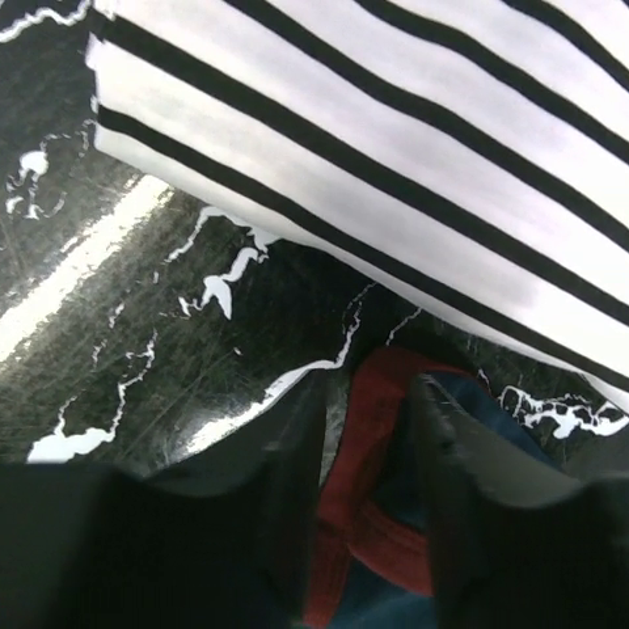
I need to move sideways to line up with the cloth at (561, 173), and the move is 51 millimeters to the right.
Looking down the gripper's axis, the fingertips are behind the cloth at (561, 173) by 36 millimeters.
